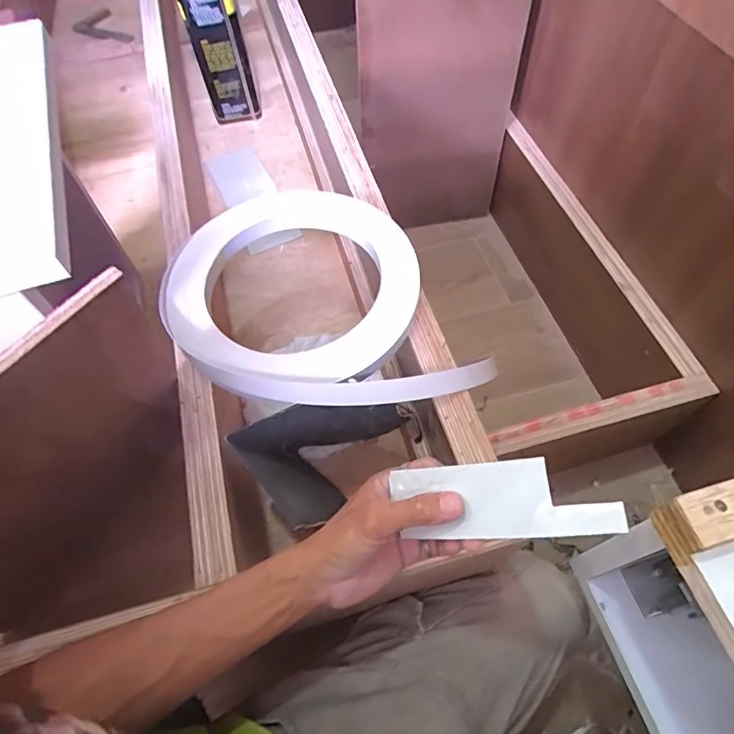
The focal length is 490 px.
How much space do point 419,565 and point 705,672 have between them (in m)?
0.270

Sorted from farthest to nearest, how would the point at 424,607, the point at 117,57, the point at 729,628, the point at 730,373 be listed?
the point at 117,57 → the point at 730,373 → the point at 424,607 → the point at 729,628

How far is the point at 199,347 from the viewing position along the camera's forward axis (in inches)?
19.30

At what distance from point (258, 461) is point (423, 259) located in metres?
0.763

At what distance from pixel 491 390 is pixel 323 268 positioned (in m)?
0.410

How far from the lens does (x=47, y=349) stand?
0.995ft

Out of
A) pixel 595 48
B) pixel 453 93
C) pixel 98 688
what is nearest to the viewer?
pixel 98 688

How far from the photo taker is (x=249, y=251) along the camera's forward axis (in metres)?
0.783

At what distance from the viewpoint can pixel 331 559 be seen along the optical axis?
34.0 cm

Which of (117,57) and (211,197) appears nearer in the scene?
(211,197)

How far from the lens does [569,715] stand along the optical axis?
665mm

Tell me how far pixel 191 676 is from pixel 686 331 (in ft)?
2.494

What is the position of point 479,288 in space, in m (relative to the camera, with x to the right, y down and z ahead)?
(0.253, -0.176, 1.098)

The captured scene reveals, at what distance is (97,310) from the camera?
0.322m

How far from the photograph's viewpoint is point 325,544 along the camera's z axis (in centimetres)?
34.3

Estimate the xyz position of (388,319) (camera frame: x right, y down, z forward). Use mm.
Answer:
(21, -47, 482)

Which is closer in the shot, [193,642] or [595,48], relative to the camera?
[193,642]

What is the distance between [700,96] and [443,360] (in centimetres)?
50.5

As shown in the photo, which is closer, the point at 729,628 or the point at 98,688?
the point at 729,628

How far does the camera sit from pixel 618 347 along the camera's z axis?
79.2 cm

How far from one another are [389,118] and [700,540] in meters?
0.913

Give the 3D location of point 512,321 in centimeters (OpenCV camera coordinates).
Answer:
(30.7, -9.7, 103.9)

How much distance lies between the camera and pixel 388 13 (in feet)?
2.784
